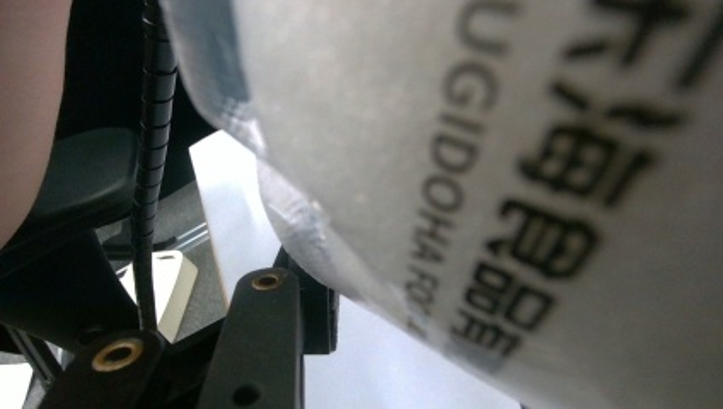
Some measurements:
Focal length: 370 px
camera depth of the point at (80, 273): 10.9 in
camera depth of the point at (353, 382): 7.7 in
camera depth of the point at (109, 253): 47.5 in
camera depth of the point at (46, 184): 8.8 in
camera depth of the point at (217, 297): 43.1 in
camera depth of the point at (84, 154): 9.6 in
